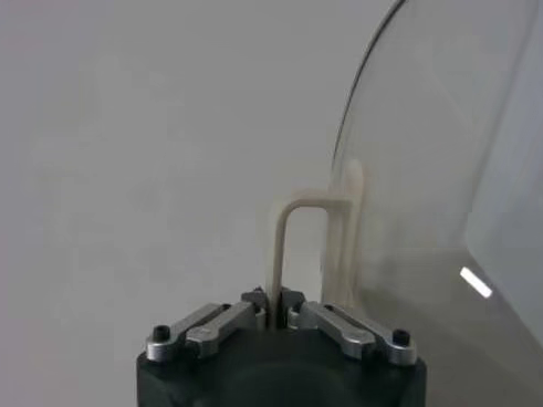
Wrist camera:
The depth of pixel (87, 95) is 53.8 centimeters.
Of pixel (180, 143) and pixel (205, 254), the one with the larger depth is pixel (205, 254).
Of pixel (17, 376) and pixel (295, 55), the more remote from the camera is pixel (17, 376).
When pixel (25, 278) and pixel (304, 158) are compared by distance to the camera, the closer is pixel (304, 158).
Going straight from pixel (17, 376) to pixel (205, 254) covers 52.0 centimeters.
